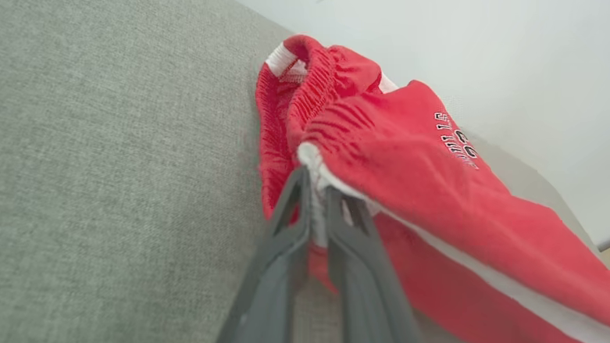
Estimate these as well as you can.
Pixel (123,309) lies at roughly 0.13 meters from the camera.
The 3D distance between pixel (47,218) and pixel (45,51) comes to 0.08 meters.
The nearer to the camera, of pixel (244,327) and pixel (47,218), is pixel (244,327).
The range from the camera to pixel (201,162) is 0.18 meters.
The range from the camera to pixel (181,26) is 0.24 meters.
